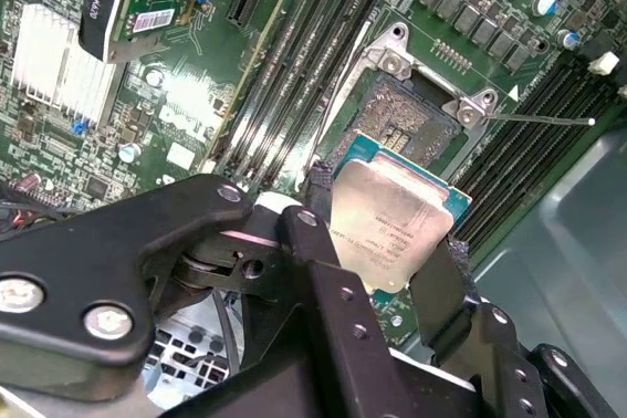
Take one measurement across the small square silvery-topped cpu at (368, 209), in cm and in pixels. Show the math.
Real size ≈ 4.1 cm
Edges: (331, 185), (432, 250)
Size in the image = sqrt((432 - 331)^2 + (250 - 185)^2) = 120 px
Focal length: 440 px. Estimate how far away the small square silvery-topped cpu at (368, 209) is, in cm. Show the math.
Depth = focal length * real size / size in the image = 440 * 4.1 / 120 = 15.0 cm
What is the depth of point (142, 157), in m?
0.245
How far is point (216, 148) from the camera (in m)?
0.230
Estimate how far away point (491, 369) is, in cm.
9.3
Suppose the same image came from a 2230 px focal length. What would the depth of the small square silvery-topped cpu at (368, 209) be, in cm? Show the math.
Depth = focal length * real size / size in the image = 2230 * 4.1 / 120 = 76.2 cm
